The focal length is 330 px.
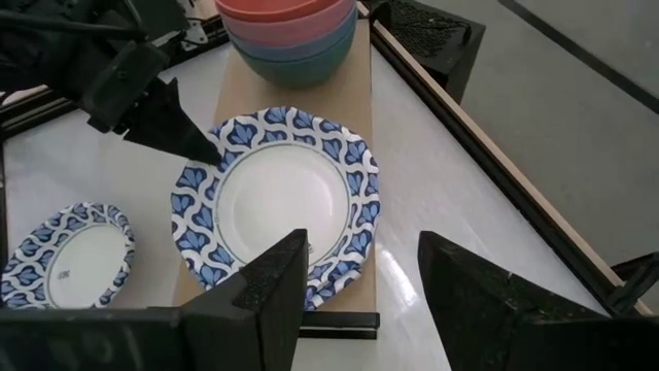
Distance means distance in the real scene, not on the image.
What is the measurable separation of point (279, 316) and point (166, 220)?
0.577 metres

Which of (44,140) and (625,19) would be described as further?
(625,19)

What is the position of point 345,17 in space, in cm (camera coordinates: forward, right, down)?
(35.8, 1.1, -18.5)

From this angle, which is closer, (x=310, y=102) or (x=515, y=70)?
(x=310, y=102)

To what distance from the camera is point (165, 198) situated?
23.65 inches

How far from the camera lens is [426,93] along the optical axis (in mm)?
659

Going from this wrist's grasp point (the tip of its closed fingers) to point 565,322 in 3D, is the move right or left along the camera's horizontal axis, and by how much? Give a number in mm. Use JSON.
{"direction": "right", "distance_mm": 23}

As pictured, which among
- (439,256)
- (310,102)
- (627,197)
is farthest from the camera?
(627,197)

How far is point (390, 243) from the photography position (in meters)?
0.516

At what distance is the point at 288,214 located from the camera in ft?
1.129

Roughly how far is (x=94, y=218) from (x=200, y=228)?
0.381 metres

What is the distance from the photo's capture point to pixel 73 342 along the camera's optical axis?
0.035m

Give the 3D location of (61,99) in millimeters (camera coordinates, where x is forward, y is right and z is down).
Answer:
(711, -590, -192)

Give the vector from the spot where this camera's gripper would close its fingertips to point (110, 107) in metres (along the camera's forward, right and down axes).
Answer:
(0.149, -0.186, -0.082)

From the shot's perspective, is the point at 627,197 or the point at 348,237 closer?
the point at 348,237

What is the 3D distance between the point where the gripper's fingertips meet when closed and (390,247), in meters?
0.417

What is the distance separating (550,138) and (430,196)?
4.186ft

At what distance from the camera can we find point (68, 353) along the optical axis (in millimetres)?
36

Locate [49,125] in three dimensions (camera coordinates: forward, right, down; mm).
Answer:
(721, -623, -138)

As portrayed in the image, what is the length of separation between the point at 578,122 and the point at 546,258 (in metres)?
1.394

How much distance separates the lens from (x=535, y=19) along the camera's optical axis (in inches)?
77.80

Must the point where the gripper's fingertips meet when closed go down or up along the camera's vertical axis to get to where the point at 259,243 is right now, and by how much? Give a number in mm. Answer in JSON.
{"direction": "down", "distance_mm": 36}

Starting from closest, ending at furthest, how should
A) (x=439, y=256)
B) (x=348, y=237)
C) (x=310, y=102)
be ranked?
(x=439, y=256) < (x=348, y=237) < (x=310, y=102)

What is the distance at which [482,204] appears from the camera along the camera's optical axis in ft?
1.756

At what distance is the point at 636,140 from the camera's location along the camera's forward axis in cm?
144.2

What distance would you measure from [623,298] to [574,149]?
1.271m

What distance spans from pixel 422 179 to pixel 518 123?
1264 mm
